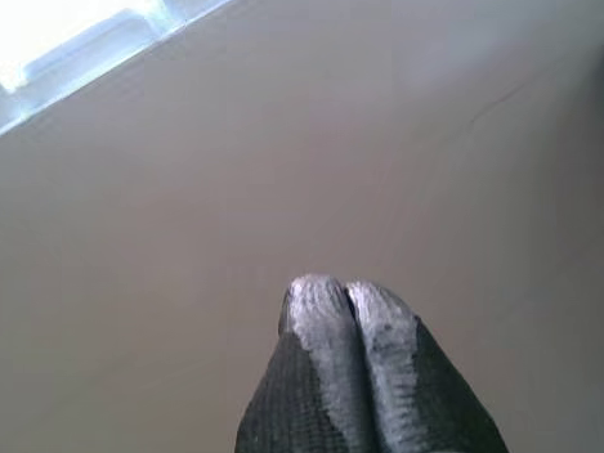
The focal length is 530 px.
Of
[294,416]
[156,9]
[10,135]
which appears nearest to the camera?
[294,416]

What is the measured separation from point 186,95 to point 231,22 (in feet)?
0.247

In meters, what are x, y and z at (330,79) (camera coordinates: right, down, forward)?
(0.027, -0.140, 0.501)

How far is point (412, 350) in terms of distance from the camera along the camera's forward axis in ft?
0.230

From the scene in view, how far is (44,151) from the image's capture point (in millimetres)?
430

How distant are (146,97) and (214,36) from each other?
0.079 meters

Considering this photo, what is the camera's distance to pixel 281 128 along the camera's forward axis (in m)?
0.492

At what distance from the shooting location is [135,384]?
19.37 inches

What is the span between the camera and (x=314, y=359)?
0.222 feet

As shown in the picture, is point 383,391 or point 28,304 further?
point 28,304

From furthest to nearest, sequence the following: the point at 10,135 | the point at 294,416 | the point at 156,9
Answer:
the point at 156,9, the point at 10,135, the point at 294,416

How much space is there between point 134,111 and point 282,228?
17.0 cm

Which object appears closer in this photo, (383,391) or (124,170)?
(383,391)

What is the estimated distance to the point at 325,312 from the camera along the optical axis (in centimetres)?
7.8

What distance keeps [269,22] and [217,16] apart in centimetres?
4.7

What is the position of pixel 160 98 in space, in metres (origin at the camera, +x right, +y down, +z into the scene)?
(-0.121, -0.109, 0.452)

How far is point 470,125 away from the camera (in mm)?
568

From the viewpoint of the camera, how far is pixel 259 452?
2.36 inches

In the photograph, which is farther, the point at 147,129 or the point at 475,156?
the point at 475,156

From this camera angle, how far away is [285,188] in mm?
505

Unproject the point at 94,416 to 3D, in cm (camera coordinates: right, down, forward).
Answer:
(-19.4, 17.8, 48.6)

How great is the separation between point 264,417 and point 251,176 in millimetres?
435
